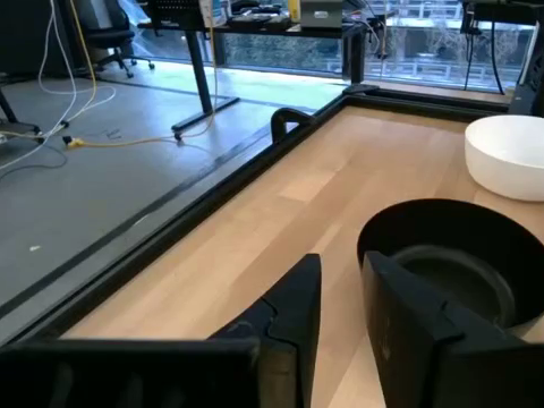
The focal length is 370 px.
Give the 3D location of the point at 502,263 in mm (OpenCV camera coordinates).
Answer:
(216, 56, 322)

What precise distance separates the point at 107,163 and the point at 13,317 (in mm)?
1109

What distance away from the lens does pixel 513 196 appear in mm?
421

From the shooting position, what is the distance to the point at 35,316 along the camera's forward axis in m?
0.356

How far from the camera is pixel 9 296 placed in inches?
59.08

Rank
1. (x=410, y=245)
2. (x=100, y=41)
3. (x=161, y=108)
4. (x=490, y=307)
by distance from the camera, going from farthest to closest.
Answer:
(x=100, y=41) > (x=161, y=108) > (x=410, y=245) > (x=490, y=307)

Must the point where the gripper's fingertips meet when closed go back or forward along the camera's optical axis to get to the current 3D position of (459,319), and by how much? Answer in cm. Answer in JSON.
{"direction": "back", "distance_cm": 4.5}

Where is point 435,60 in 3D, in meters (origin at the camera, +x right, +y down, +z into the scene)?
(1.213, -1.063, 2.605)

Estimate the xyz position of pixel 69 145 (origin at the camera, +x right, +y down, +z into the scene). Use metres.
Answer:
(-1.329, -0.385, 2.562)

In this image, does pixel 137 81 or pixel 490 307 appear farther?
pixel 137 81

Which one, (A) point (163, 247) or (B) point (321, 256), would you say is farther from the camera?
(A) point (163, 247)

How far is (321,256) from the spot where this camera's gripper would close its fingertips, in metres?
0.284

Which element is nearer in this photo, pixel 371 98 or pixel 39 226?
pixel 371 98

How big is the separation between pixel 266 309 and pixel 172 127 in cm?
265.2

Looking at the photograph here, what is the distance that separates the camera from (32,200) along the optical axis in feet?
6.726

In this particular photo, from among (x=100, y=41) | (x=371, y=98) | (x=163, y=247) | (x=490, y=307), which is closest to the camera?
(x=490, y=307)

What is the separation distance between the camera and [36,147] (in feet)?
8.446

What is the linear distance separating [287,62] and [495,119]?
2997 mm

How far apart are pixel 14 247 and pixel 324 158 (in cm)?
172.3

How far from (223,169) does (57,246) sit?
0.875 m

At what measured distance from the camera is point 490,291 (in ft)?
1.047

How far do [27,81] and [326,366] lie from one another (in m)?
4.183

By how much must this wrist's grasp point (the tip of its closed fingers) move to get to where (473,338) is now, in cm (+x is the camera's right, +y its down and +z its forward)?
(1.2, 0.2, -5.1)

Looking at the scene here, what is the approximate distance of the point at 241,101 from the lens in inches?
116.63

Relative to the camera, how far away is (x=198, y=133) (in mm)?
2550

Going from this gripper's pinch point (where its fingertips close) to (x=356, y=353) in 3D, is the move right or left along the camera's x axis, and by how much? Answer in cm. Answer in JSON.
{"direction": "right", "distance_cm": 4.8}

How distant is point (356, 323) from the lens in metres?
0.314
